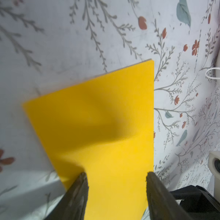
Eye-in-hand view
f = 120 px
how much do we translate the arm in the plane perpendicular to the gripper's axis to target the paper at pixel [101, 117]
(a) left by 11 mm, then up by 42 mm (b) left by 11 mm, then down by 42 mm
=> (a) left by 11 mm, then up by 42 mm
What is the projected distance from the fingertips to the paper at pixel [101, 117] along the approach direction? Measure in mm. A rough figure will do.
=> 17 mm
